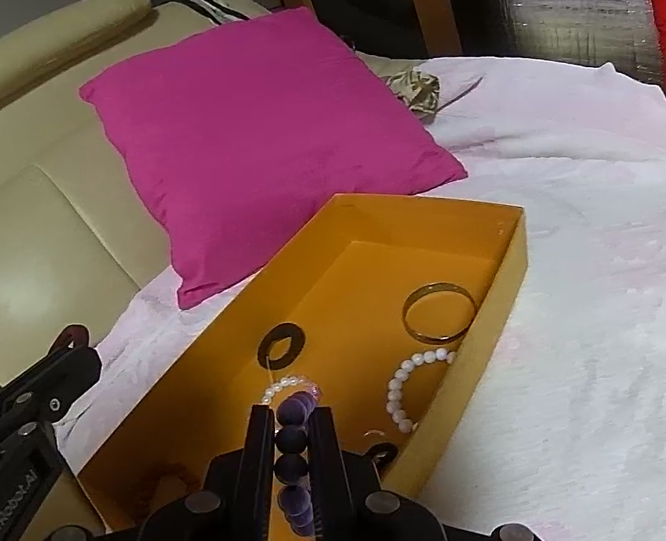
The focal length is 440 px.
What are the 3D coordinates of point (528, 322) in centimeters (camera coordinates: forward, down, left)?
(31.9, 3.9, -15.6)

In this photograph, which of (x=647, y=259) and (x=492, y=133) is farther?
(x=492, y=133)

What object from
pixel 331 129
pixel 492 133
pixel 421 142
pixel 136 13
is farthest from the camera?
pixel 136 13

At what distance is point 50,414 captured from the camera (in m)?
0.140

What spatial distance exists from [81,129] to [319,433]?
0.629 metres

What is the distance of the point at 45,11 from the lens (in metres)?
2.866

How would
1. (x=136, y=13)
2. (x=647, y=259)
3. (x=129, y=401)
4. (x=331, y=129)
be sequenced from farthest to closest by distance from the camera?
(x=136, y=13) → (x=331, y=129) → (x=129, y=401) → (x=647, y=259)

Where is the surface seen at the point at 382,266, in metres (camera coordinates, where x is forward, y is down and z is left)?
(0.424, -0.004, -0.048)

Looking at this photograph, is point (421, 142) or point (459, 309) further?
point (421, 142)

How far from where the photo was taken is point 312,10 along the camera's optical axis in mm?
949

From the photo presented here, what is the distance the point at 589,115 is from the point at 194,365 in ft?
1.990

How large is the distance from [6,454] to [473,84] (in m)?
0.702

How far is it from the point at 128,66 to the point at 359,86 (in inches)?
12.33

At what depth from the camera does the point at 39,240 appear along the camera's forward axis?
0.460 m

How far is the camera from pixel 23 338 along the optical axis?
1.438ft

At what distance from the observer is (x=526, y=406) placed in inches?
10.40

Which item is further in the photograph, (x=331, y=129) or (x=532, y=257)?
(x=331, y=129)

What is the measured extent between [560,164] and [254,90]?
40.2 cm

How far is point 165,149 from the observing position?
461 mm

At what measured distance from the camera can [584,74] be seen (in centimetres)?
56.6

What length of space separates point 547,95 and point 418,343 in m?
0.475

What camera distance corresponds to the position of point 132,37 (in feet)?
2.210

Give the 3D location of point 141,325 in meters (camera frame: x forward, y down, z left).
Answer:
(0.470, 0.063, 0.224)
